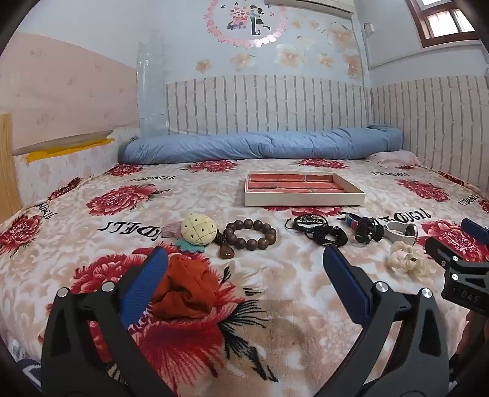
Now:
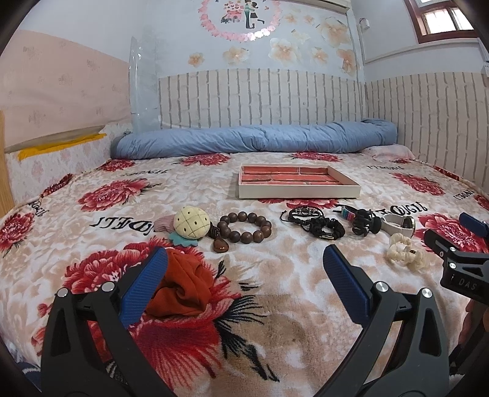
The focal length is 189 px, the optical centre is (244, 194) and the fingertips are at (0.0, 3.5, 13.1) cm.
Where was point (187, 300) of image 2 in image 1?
[193, 303]
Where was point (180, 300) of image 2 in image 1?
[187, 303]
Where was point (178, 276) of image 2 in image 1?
[185, 281]
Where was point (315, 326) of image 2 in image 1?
[315, 330]
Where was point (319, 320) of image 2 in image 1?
[319, 325]
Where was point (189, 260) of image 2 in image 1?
[195, 265]
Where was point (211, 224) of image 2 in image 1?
[217, 231]
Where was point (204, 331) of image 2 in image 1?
[209, 332]
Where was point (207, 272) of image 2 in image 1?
[212, 277]
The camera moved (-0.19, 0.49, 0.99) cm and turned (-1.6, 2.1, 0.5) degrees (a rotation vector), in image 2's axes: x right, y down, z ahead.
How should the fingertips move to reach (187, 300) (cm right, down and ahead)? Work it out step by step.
Match in image 1: (193, 303)
Lens distortion: too large to triangulate
Depth by eye ~ 14.2 cm
Right of the camera ~ -5.0 cm
Down from the camera ~ 9.3 cm
Offset = (right, down, depth) - fingertips = (-5.0, 9.3, 14.2) - (0.0, 3.5, 13.1) = (-5.0, 5.8, 1.1) cm
Would closing now pinch that exact spot? no
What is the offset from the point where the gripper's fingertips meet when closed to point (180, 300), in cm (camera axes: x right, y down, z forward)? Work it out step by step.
Match in image 1: (187, 303)
Lens distortion: too large to triangulate
Depth by eye ~ 14.4 cm
Right of the camera ~ -5.7 cm
Down from the camera ~ 9.6 cm
Offset = (right, down, depth) - fingertips = (-5.7, 9.6, 14.4) - (0.0, 3.5, 13.1) = (-5.7, 6.1, 1.3) cm
Would closing now pinch that exact spot? no
